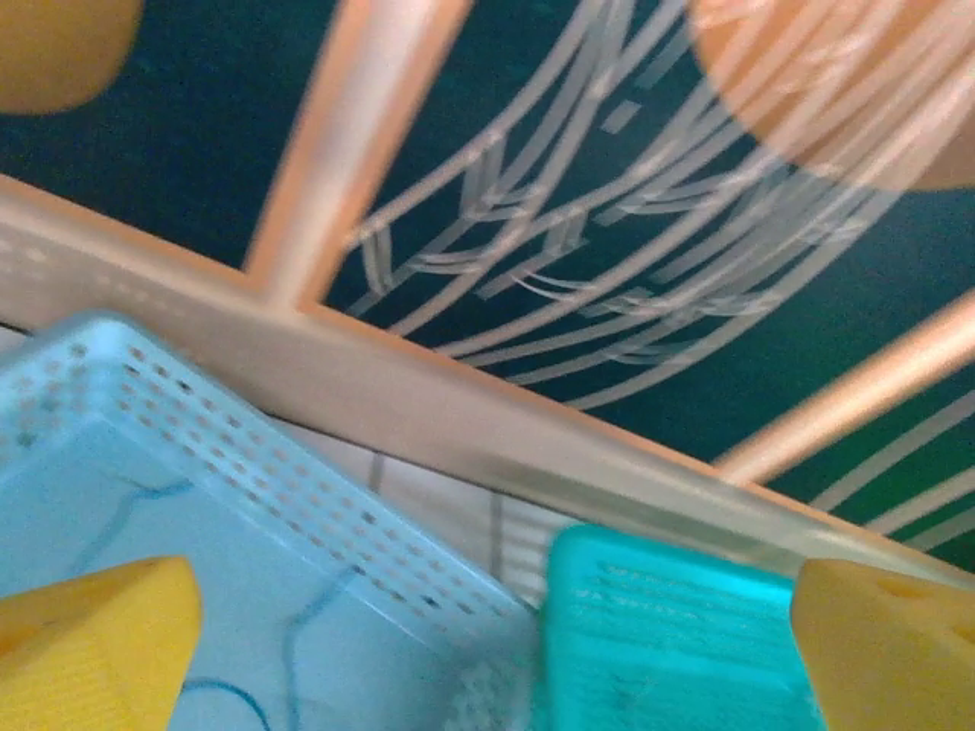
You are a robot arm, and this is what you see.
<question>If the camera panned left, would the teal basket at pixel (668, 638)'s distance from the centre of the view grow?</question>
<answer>Yes.</answer>
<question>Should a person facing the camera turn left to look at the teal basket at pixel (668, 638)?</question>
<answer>Yes.</answer>
